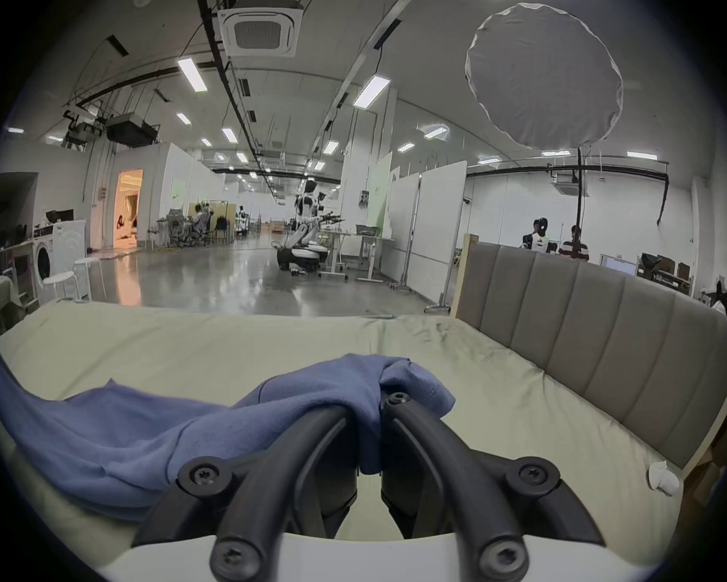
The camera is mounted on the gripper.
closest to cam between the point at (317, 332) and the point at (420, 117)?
the point at (317, 332)

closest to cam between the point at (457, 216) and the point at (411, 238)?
the point at (457, 216)

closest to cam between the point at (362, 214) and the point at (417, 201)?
the point at (417, 201)

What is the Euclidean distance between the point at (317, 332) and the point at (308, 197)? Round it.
3.4 meters

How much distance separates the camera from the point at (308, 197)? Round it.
3.5 meters

